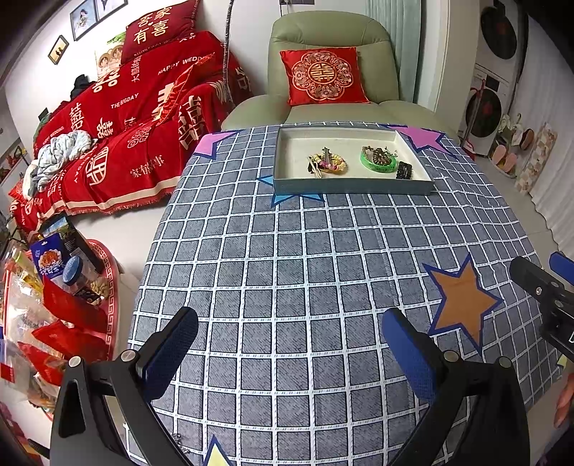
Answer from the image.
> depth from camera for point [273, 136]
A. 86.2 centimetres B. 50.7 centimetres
B.
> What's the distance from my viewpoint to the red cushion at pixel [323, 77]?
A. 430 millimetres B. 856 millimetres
B.
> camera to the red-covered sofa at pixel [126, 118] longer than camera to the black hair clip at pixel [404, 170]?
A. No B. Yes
B.
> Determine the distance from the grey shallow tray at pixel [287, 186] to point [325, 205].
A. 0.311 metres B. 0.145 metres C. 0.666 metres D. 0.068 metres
D.
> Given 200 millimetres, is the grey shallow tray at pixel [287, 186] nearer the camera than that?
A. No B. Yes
A.
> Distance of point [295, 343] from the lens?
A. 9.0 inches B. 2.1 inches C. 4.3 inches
A.
